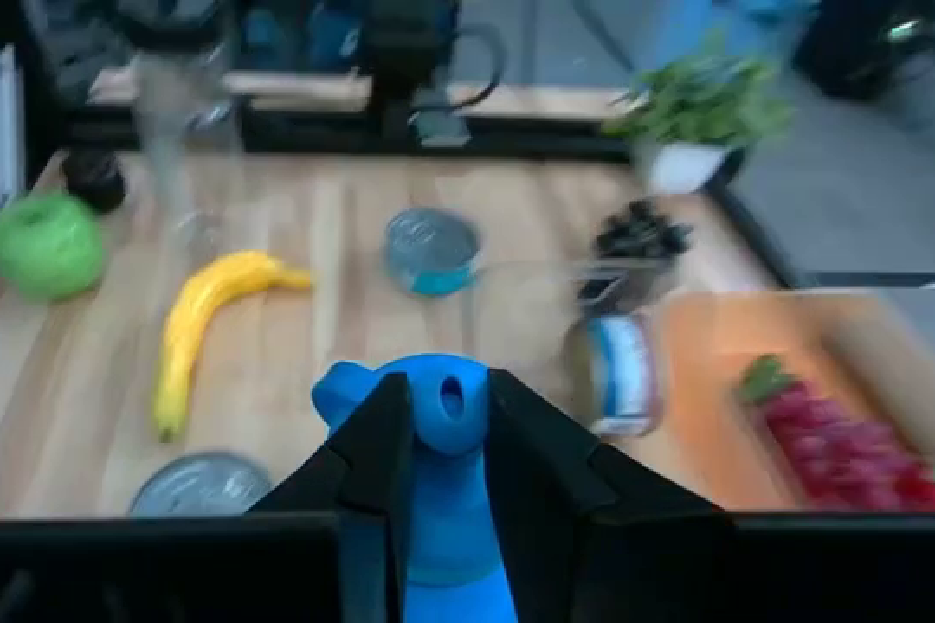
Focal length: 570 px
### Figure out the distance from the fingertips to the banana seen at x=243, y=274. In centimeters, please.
37.9 cm, roughly.

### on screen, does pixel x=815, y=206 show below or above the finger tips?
In the frame, pixel x=815, y=206 is above the finger tips.

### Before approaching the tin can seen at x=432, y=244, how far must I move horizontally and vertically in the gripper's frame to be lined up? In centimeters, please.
The gripper should go 1.3 cm to the right and 6.8 cm down.

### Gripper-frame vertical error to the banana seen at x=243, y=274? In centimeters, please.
For the arm to point straight at the banana seen at x=243, y=274, its up/down shift in the gripper's own frame is 8.0 cm down.

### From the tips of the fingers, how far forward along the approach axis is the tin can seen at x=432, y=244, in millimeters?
Looks like 390 mm.

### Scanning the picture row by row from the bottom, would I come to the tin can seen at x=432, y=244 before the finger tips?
No.

